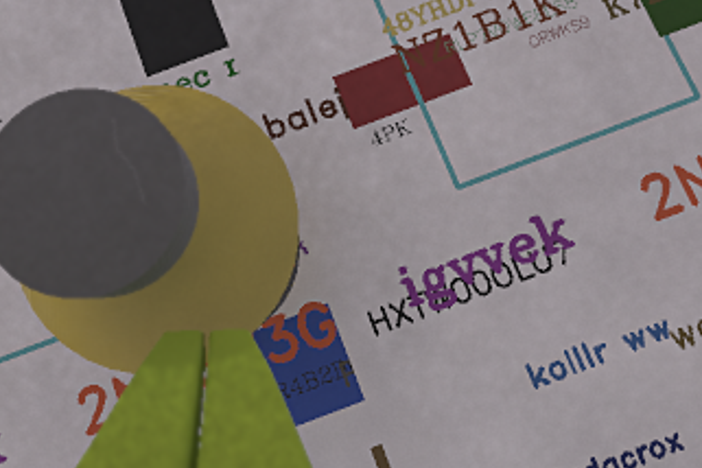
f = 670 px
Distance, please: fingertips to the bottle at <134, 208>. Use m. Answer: That's about 0.028 metres.
